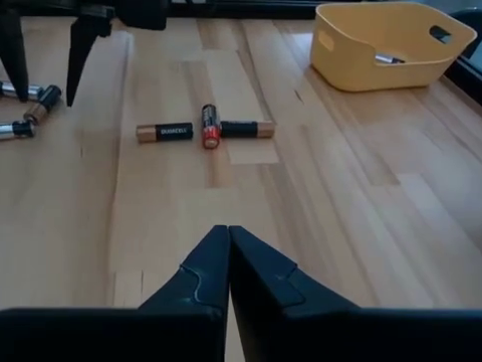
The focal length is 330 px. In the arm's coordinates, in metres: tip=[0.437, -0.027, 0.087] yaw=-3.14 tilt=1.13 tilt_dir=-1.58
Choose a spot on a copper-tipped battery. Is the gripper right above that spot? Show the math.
Copper-tipped battery: pixel (174, 131)
Going straight down, the gripper lands at: (206, 339)
Gap right in the picture ≈ -0.026 m
Gap up in the picture ≈ 0.164 m
Picture right, in the arm's axes = (cos(yaw), sin(yaw)) = (cos(-3.14), sin(-3.14)) = (-1.000, -0.002)
Picture up, in the arm's axes = (-sin(yaw), cos(yaw)) = (0.002, -1.000)
Move = gap right × picture right + gap up × picture up = -0.026 × (-1.000, -0.002) + 0.164 × (0.002, -1.000) = (0.026, -0.164) m
Goal = tip + move = (0.437, -0.027) + (0.026, -0.164) = (0.463, -0.191) m
Distance to move = √(0.026² + (-0.164)²) = 0.166 m
Lined up (within 0.02 m)? 0.166 ≥ 0.02, so no
